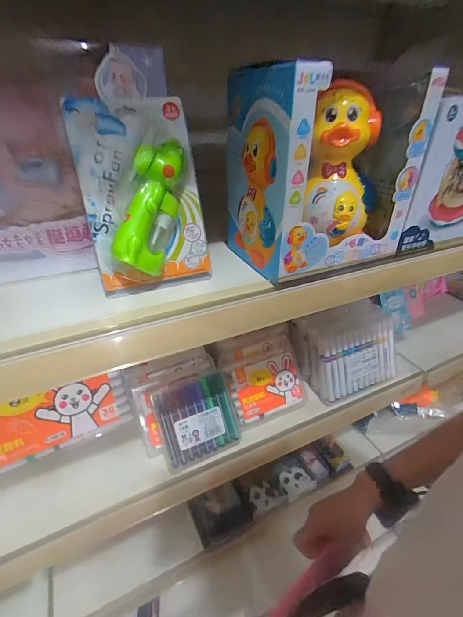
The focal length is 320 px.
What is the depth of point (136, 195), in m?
0.335
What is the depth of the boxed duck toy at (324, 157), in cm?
42.0
